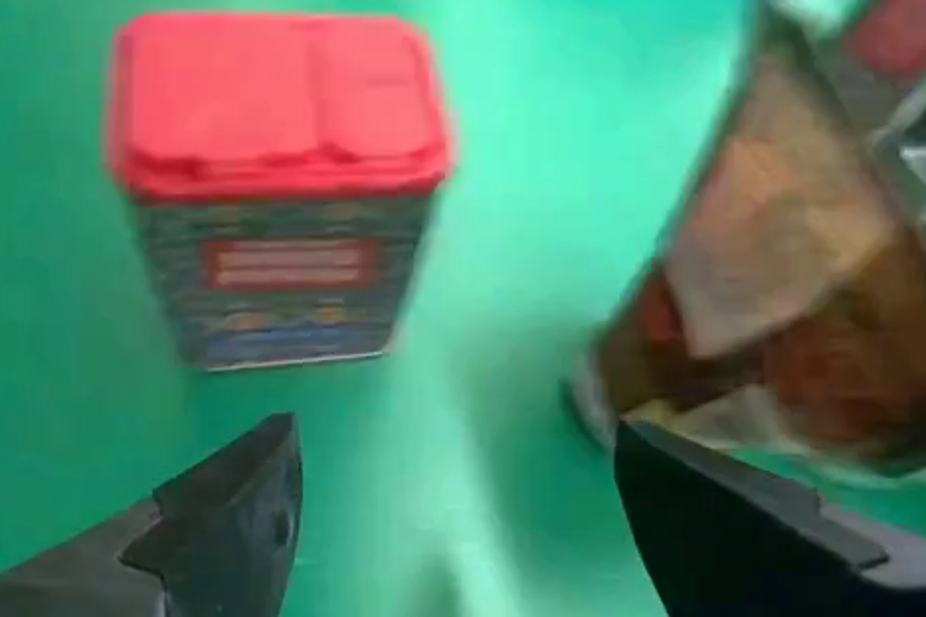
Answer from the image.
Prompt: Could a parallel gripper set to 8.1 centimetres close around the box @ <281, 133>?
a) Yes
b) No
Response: a) Yes

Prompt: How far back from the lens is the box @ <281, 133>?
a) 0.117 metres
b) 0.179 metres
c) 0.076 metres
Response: a) 0.117 metres

